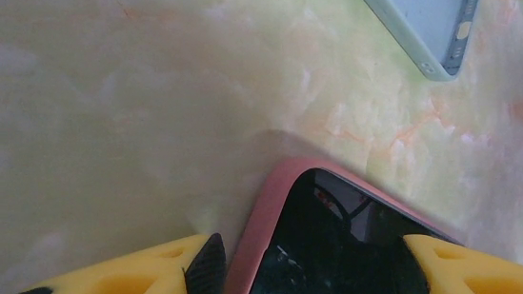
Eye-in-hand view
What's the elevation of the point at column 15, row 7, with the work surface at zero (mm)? 0
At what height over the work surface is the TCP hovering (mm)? 21
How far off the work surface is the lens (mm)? 90
